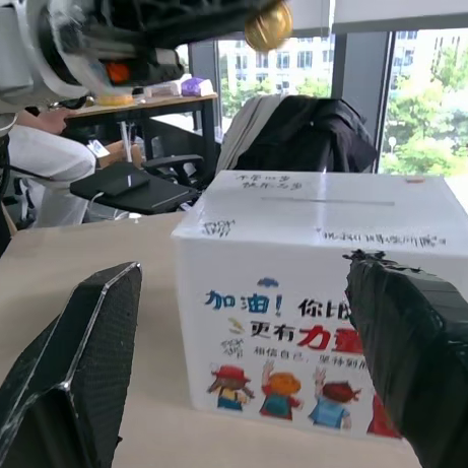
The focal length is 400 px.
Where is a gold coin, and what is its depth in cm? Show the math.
Position in the image: (268, 23)
Edges: (248, 44), (291, 17)
Apparent size = sqrt((291 - 248)^2 + (44 - 17)^2) = 51 px
Real size ≈ 2.4 cm
Distance from the camera = focal length * real size / apparent size = 400 * 2.4 / 51 = 18.8 cm
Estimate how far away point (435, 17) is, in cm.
87.5
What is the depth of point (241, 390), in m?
0.259
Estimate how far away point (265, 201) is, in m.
0.262
